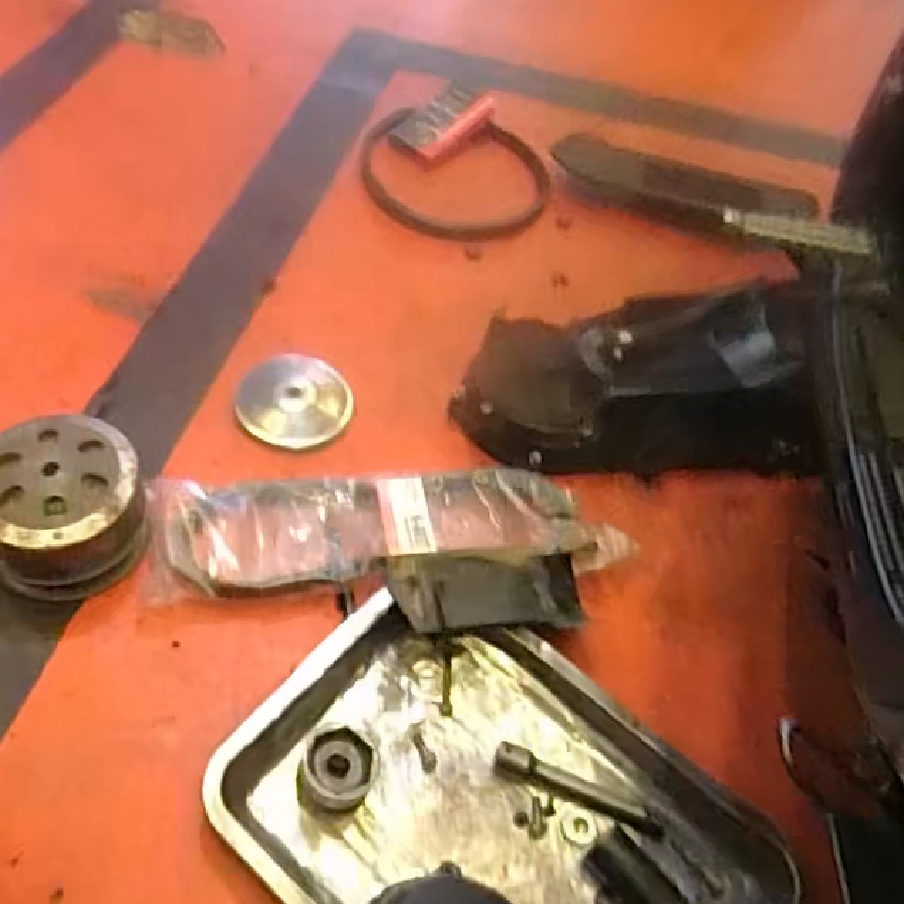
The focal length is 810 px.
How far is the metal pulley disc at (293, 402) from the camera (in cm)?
79.3
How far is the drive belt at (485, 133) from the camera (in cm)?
105.0
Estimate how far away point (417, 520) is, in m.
0.67
